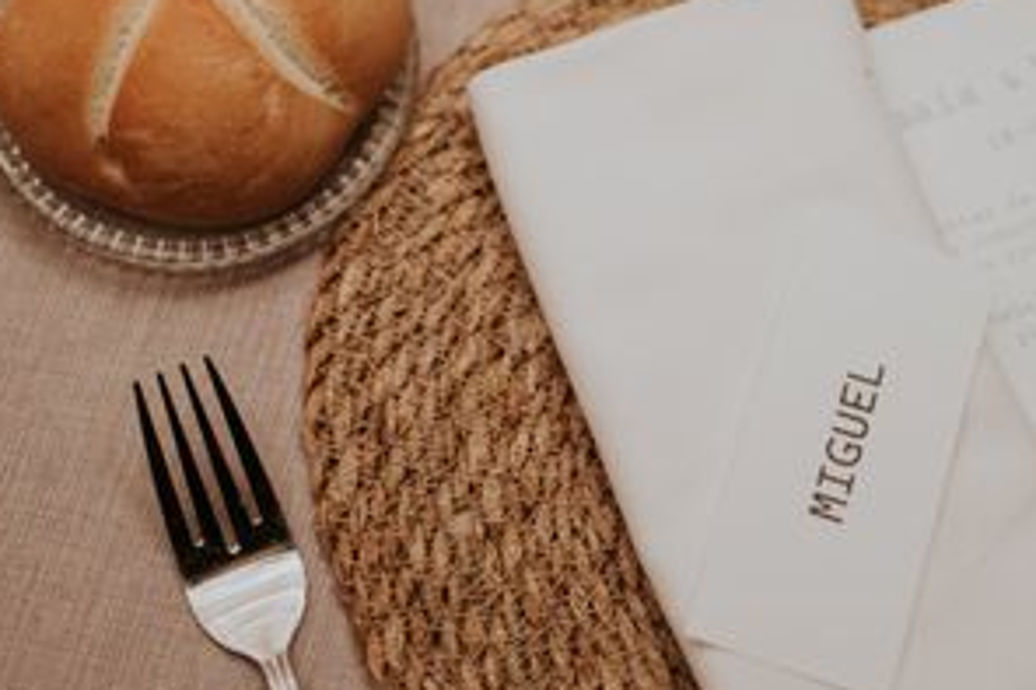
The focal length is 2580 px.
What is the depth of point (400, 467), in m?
0.602
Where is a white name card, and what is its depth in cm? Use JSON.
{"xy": [841, 453], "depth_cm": 58.6}
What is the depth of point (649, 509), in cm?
58.1
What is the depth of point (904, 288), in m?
0.606
